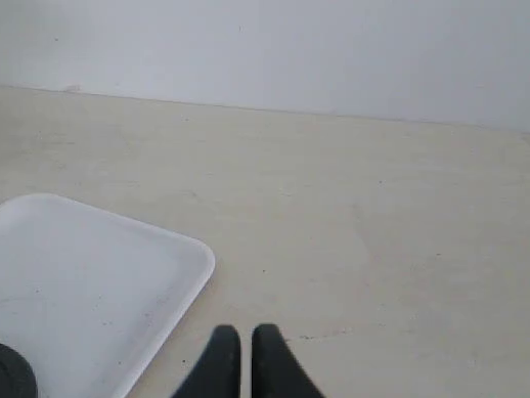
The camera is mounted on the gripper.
how far do I still have to push forward to be even with the white tray @ 78,285
[cm] A rough figure will do. Tell me briefly.
Answer:
Along the tool axis, the white tray @ 78,285 sits beyond the tool tip by 23 centimetres.
Lateral offset direction of the white tray @ 78,285 relative to the TCP: left or right? Tell me briefly.
Answer:
Measured against the claw, the white tray @ 78,285 lies left.
